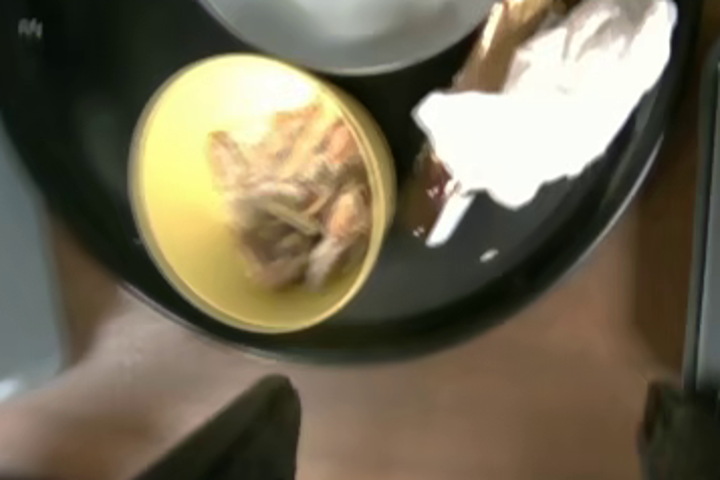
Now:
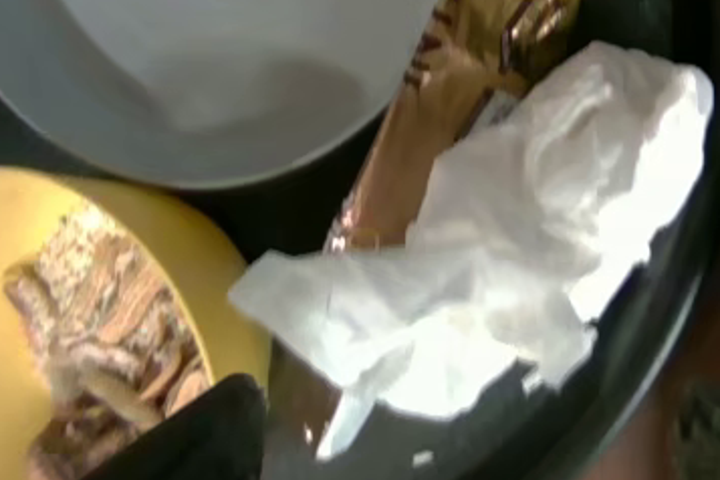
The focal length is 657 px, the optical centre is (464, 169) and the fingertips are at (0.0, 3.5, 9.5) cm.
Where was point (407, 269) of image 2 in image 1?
[506, 101]
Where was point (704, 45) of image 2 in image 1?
out of view
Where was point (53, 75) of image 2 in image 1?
[247, 1]
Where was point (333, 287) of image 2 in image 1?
[468, 111]
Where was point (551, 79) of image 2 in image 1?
[583, 3]
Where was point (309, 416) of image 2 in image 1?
[422, 219]
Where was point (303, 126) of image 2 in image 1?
[421, 33]
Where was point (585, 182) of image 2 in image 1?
[604, 58]
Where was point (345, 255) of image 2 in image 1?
[473, 93]
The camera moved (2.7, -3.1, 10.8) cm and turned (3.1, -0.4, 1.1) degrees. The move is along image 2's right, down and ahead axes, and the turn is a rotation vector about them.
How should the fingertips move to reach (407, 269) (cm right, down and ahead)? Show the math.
In image 1: (506, 101)
Lens distortion: small
With the camera's turn undone = (506, 101) rotated by (-3.1, 0.4, -1.1) degrees = (509, 136)
Parallax in y = 136 - 269 = -133 px
Pixels from centre = 136 - 169 = -33 px
Depth = (focal length * move down - pixels from centre * move ahead) / parallax = (657 * (-3.1) - (-33) * 10.8) / (-133) = (-2036.7 - (-356.4)) / (-133) = -1680.3 / (-133) = 12.6 cm
Right of the camera = (x - centre x) * depth / focal length = (407 - 464) * 12.6 / 657 = -1.1 cm
Down from the camera = (y - centre y) * depth / focal length = (269 - 169) * 12.6 / 657 = 1.9 cm
From the fingertips = (right, down, depth) - fingertips = (-1.1, 1.9, 12.6) - (0.0, 3.5, 9.5) = (-1.1, -1.6, 3.1) cm
If I closed now, would that point be between the fingertips? no
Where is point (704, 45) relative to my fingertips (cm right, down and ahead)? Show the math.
In image 1: out of view, so can't triangulate
Depth: about 14.8 cm
Right of the camera = (x - centre x) * depth / focal length = (704 - 464) * 14.8 / 657 = 5.4 cm
Down from the camera = (y - centre y) * depth / focal length = (45 - 169) * 14.8 / 657 = -2.8 cm
From the fingertips = (right, down, depth) - fingertips = (5.4, -2.8, 14.8) - (0.0, 3.5, 9.5) = (5.4, -6.3, 5.3) cm
If I closed now, would that point be between the fingertips? no
